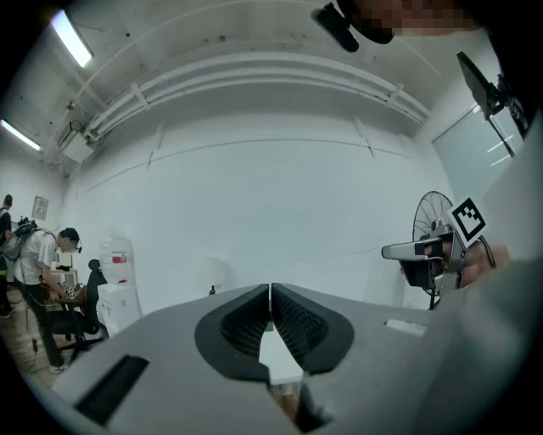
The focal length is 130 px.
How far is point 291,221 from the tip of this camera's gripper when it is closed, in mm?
894

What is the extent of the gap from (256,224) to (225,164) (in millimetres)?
661

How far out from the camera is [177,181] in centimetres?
109.1

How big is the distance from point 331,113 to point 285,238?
1.773 m

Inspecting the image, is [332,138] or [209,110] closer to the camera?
[332,138]

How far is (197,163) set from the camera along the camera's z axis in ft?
3.726

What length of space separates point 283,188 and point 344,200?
0.554 metres

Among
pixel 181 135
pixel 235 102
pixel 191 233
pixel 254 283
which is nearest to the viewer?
pixel 254 283

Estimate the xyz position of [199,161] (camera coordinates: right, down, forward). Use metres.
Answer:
(-0.732, -0.574, 1.142)

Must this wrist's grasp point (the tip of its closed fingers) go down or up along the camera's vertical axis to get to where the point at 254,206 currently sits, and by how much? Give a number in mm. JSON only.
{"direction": "up", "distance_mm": 138}

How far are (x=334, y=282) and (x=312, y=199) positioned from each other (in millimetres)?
694

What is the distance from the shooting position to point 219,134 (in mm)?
1236

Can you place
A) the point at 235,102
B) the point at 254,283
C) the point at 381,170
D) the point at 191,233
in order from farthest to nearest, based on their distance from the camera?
the point at 235,102, the point at 381,170, the point at 191,233, the point at 254,283

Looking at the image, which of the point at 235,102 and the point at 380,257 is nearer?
the point at 380,257

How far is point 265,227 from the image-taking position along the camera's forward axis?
0.981 meters

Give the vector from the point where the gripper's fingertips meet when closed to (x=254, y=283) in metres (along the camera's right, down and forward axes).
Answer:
(-0.131, 0.430, 0.763)

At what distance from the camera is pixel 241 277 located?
0.885 metres

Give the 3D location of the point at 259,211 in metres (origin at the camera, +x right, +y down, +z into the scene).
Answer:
(-0.100, -0.043, 1.011)

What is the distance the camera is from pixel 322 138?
3.964 ft

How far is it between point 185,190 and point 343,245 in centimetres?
147.6

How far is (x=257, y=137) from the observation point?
120.2 centimetres

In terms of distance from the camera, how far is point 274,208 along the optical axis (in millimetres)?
1018

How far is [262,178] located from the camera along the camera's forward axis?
3.556ft

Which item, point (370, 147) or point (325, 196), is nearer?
point (325, 196)

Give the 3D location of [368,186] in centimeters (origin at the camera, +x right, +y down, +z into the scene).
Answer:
(96.2, -30.7, 108.0)

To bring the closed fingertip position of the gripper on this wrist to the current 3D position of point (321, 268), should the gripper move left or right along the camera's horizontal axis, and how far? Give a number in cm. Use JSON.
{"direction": "right", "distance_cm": 37.4}

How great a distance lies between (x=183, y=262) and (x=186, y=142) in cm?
133.2
